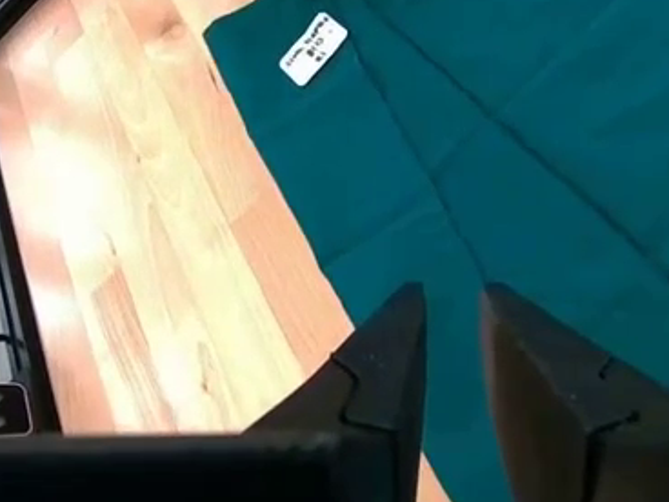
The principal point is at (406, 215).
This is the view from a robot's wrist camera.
<question>Report x, y, z in centimetres for the small white label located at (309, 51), relative to the camera, with axes x right, y down, z forward.</question>
<answer>(-6.6, -11.3, 42.1)</answer>
